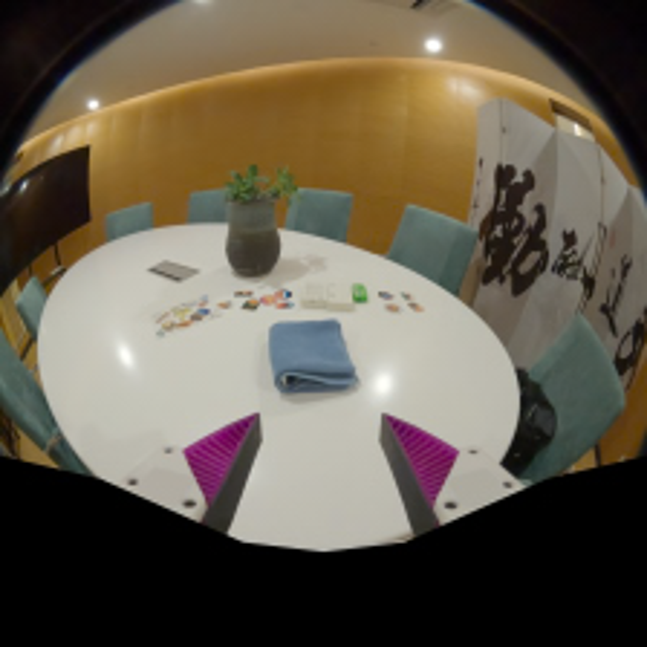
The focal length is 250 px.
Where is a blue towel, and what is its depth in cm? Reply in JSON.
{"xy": [304, 356], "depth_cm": 50.9}
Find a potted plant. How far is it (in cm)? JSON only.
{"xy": [252, 241], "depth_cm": 79.4}
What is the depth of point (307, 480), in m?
0.34
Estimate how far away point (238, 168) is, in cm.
269.4
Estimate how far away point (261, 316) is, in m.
0.69
